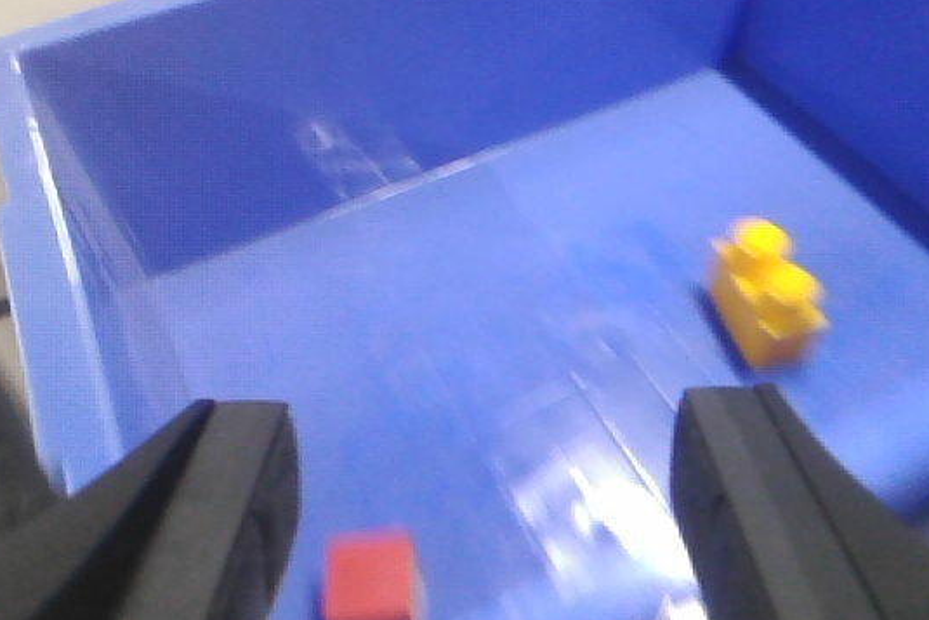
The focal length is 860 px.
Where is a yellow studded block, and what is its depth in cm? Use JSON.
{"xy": [763, 297], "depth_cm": 41.5}
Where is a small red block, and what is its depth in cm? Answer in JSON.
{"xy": [374, 582], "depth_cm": 34.5}
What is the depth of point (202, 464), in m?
0.096
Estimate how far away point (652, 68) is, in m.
0.583
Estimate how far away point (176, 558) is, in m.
0.083
